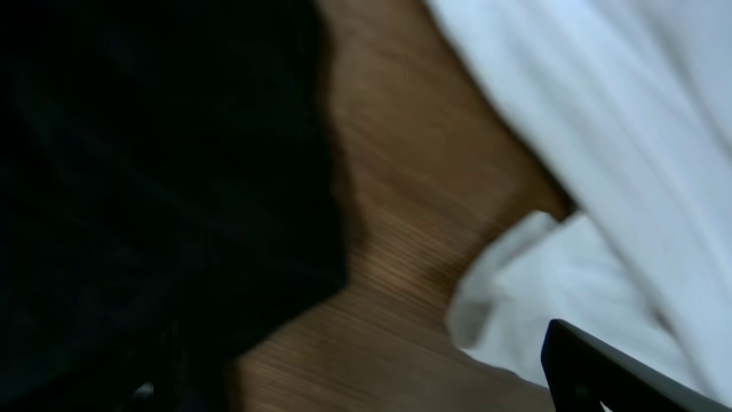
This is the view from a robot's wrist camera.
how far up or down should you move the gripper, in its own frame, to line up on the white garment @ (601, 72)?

up 0.053 m

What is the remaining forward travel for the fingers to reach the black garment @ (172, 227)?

0.078 m

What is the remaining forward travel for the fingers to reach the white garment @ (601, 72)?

0.107 m

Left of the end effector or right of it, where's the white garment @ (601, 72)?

right

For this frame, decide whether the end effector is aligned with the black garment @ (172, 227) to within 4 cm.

nope

